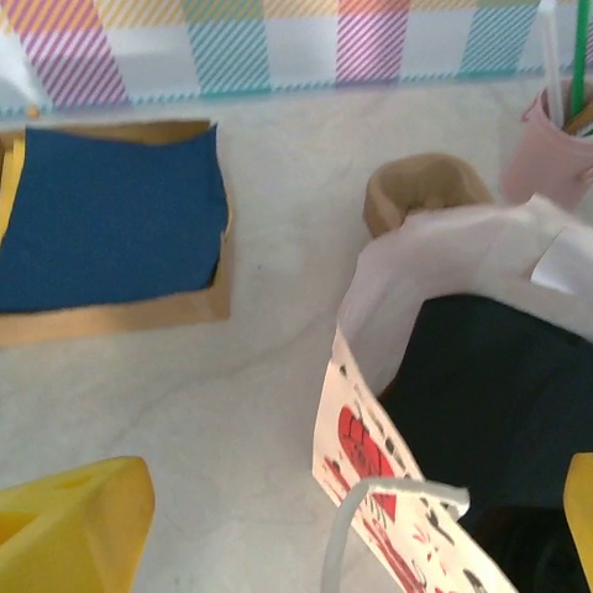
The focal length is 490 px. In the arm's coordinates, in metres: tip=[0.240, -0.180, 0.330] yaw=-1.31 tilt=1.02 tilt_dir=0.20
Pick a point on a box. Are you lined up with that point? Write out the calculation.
Box: pixel (200, 305)
Going straight down, the gripper lands at: (310, 572)
Error right in the image ≈ -0.104 m
Error up in the image ≈ 0.200 m
Image right, in the arm's axes = (cos(yaw), sin(yaw)) = (cos(-1.31), sin(-1.31)) = (0.258, -0.966)
Image up, in the arm's axes = (-sin(yaw), cos(yaw)) = (0.966, 0.258)
Move = error right × image right + error up × image up = -0.104 × (0.258, -0.966) + 0.200 × (0.966, 0.258) = (0.166, 0.152) m
Goal = tip + move = (0.240, -0.180) + (0.166, 0.152) = (0.406, -0.028) m
Distance to move = √(0.166² + 0.152²) = 0.225 m
Lined up (within 0.02 m)? 0.225 ≥ 0.02, so no
